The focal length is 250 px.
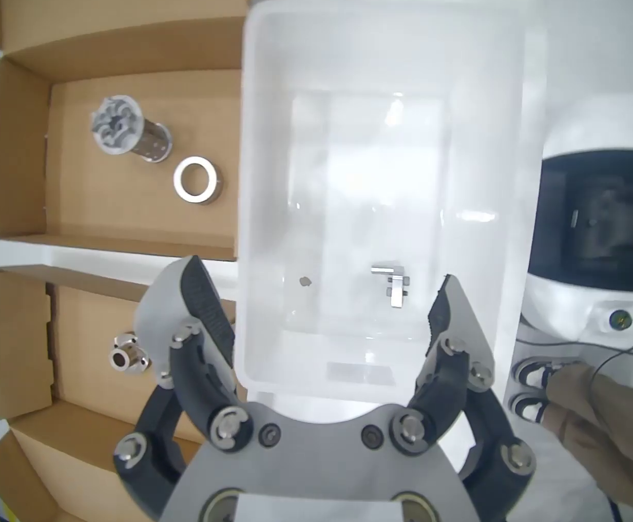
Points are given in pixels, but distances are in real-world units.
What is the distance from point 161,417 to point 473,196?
30.2cm

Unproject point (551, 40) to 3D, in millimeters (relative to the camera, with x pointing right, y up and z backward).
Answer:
(257, 242, -235)

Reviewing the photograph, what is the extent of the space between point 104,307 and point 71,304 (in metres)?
0.053

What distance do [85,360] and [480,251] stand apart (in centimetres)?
51.1

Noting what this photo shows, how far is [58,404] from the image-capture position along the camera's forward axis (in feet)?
1.017

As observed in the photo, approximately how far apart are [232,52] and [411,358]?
374 mm

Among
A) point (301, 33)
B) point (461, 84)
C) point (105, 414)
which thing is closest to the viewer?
point (301, 33)

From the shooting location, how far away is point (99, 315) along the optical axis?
0.978 ft

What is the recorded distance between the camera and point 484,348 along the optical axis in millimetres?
88

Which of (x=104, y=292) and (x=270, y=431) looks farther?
(x=104, y=292)

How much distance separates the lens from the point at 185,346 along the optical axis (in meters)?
0.081

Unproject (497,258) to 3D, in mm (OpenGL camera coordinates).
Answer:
(176, 2, -236)

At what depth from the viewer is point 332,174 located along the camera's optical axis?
10.29 inches

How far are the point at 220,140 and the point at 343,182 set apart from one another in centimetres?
14.3

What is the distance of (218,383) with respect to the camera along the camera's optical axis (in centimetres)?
7.8

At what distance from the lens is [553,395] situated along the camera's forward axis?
2.303 ft

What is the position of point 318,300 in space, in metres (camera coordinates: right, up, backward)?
(0.003, -0.045, -0.278)

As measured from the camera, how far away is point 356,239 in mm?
267

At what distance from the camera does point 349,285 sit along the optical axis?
273mm

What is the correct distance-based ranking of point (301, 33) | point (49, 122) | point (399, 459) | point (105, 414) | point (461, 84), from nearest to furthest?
1. point (399, 459)
2. point (301, 33)
3. point (461, 84)
4. point (49, 122)
5. point (105, 414)

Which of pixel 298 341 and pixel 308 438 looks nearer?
pixel 308 438

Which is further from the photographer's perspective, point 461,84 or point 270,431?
point 461,84

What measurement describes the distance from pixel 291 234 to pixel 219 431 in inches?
8.93
